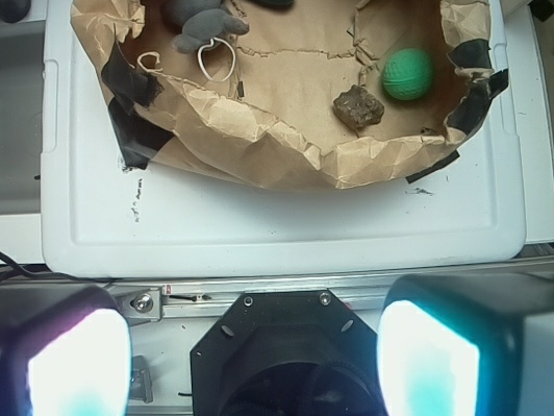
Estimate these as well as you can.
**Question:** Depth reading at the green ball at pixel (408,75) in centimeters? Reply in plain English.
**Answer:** The green ball at pixel (408,75) has a depth from the camera of 26.5 cm.

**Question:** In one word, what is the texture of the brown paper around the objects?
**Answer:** Crumpled

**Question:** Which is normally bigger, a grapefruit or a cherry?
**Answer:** A grapefruit

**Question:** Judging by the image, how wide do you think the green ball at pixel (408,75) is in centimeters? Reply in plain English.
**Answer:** To grasp the green ball at pixel (408,75), the gripper must open about 3.9 cm.

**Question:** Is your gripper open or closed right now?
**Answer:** It is open.

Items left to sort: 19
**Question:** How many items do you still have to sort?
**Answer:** I still have 19 items left to sort.

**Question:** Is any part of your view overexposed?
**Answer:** Yes, the glowing areas on the two fingers at the bottom are washed out to white.

